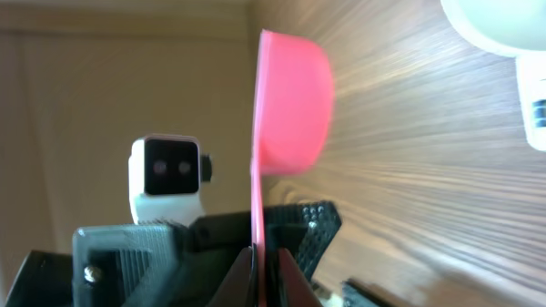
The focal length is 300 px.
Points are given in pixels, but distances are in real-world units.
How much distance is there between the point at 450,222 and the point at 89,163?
825mm

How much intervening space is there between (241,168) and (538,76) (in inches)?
29.85

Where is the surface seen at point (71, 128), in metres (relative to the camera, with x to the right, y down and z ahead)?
(-0.531, -0.065, 0.758)

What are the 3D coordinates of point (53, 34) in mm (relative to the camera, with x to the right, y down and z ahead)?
(-563, -306, 735)

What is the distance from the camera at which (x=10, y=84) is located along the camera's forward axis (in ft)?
2.313

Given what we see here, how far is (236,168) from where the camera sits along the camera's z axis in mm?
923

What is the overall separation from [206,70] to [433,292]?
771mm

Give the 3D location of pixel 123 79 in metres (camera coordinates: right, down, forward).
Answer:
(-0.412, -0.203, 0.798)

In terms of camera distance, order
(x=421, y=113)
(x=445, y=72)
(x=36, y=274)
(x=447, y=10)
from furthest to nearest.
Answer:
(x=421, y=113) → (x=445, y=72) → (x=447, y=10) → (x=36, y=274)

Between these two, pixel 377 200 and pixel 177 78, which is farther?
pixel 177 78

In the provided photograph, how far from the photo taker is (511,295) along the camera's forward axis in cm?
31.6

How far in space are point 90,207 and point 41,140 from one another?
209 mm

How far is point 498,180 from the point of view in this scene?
314 mm

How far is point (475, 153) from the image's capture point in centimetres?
33.2

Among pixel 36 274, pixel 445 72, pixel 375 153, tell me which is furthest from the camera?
pixel 375 153

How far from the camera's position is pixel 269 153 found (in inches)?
4.86

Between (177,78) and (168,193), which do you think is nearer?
(168,193)

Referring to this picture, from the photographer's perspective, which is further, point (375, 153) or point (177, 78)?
point (177, 78)

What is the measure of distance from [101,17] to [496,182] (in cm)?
92.3

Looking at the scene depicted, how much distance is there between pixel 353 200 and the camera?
1.797ft

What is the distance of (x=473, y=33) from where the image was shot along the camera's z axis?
22.0 cm

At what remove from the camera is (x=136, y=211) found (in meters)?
0.196

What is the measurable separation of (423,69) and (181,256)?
1.253ft
